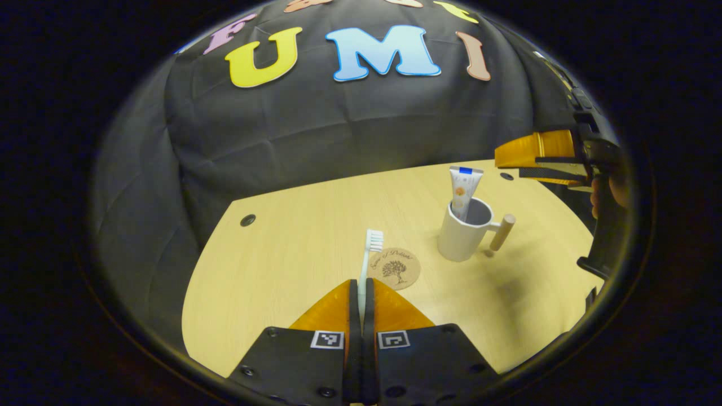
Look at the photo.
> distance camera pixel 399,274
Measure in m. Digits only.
0.33
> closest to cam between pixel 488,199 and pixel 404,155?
pixel 488,199
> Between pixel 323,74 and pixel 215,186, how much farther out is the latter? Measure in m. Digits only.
0.21
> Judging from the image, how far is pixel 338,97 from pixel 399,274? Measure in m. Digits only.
0.61
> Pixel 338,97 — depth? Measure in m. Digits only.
0.50
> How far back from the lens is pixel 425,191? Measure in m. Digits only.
0.55
